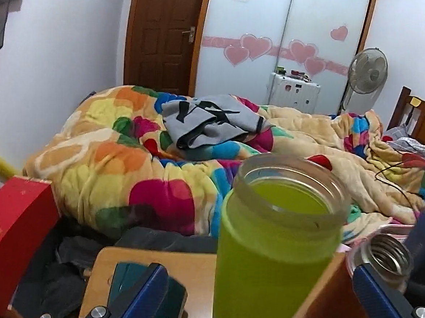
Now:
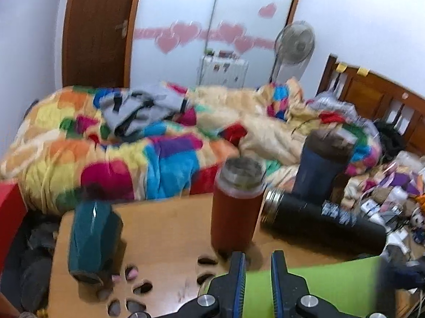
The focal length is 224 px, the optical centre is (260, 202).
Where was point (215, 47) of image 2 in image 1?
[286, 66]
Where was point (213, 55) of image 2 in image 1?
[285, 74]
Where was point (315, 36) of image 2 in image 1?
[388, 65]
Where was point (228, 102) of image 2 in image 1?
[303, 127]
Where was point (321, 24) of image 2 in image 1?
[394, 53]
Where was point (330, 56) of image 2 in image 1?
[404, 88]
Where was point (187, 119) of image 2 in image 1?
[263, 142]
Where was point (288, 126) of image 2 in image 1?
[369, 165]
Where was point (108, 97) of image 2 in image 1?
[171, 103]
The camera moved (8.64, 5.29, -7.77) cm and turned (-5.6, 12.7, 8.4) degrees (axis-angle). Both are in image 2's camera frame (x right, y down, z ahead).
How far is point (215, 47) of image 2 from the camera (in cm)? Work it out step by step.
Same point in image 1: (286, 66)
Lens distortion: too large to triangulate
Depth ~ 172.9 cm
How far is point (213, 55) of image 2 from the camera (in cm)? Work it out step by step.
Same point in image 1: (285, 74)
Lens distortion: too large to triangulate
Depth ~ 151.0 cm
